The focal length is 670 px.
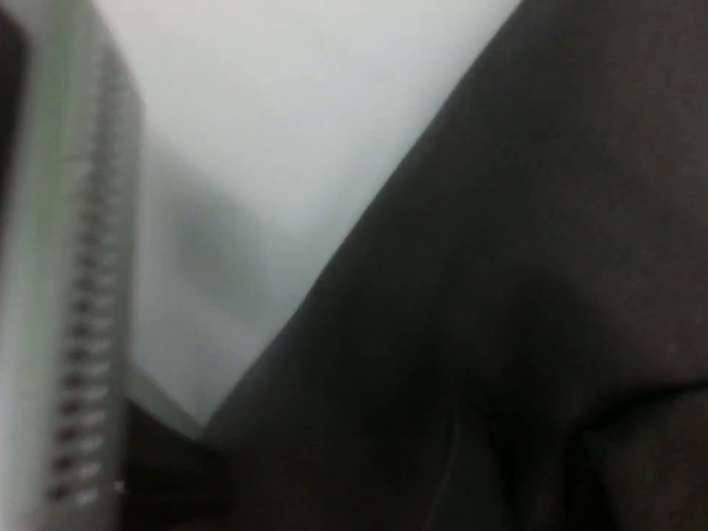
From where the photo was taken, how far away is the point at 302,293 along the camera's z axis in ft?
0.686

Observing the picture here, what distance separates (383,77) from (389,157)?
0.080ft

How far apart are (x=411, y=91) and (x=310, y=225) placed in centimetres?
5.1

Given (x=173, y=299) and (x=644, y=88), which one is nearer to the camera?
(x=644, y=88)

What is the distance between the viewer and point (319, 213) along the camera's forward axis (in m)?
0.208

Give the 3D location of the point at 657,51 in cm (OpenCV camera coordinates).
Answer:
(8.3, -5.9, 18.2)

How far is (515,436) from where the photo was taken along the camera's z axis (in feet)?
0.633

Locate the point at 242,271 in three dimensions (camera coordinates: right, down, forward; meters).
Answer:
(-0.035, 0.002, 0.214)

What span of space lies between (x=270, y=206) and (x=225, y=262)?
0.023m

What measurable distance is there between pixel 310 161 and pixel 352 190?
0.017 meters

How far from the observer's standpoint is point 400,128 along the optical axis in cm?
20.3

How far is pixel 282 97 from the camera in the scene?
8.37 inches

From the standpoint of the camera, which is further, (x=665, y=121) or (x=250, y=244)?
(x=250, y=244)

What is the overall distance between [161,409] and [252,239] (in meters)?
0.063

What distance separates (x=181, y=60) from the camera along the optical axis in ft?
0.731

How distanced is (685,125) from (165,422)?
179 millimetres

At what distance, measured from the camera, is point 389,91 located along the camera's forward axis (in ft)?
0.669

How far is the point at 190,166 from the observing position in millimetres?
220

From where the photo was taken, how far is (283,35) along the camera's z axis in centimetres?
21.4

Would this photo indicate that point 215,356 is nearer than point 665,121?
No

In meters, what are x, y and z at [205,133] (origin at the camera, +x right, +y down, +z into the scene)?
(-0.048, -0.043, 0.219)
